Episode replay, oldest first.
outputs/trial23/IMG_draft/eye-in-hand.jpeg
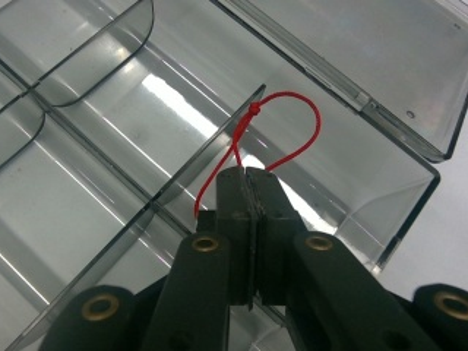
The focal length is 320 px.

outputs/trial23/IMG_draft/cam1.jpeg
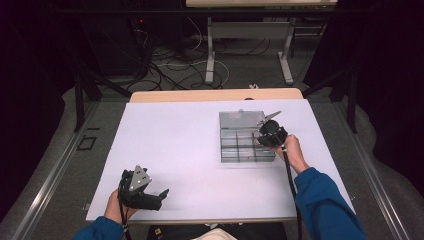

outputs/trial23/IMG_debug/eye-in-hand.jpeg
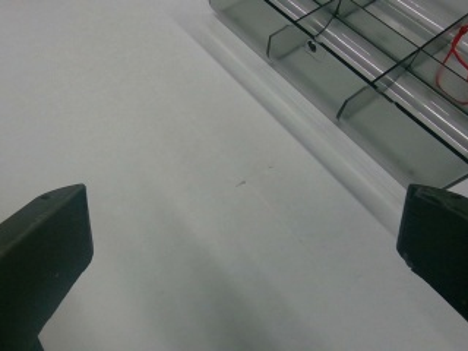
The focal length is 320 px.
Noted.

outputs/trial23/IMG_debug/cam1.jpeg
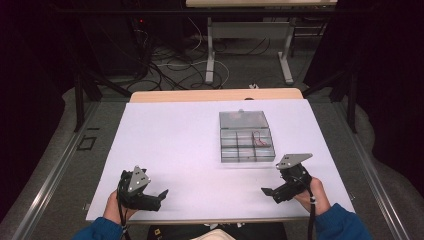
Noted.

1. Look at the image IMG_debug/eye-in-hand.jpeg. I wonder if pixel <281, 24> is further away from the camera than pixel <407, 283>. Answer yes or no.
yes
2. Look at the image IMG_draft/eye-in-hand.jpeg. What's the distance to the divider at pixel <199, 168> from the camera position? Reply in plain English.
Along the camera's viewing axis, the divider at pixel <199, 168> is 13.1 cm out.
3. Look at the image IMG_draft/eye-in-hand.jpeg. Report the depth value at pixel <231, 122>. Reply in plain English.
Pixel <231, 122> has a depth from the camera of 13.4 cm.
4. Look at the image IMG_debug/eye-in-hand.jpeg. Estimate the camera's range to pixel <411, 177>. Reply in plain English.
The distance between the lens and pixel <411, 177> is 16.7 cm.
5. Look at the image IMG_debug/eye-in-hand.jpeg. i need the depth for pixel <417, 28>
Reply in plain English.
Pixel <417, 28> appears at a camera distance of 22.8 cm.
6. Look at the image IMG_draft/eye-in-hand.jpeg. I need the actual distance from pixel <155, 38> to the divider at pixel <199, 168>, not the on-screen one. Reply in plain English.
A string stretched from pixel <155, 38> to the divider at pixel <199, 168> would measure 6.8 cm.
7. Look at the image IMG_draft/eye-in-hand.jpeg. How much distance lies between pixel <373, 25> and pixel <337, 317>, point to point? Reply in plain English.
Pixel <373, 25> and pixel <337, 317> are 16.1 cm apart.
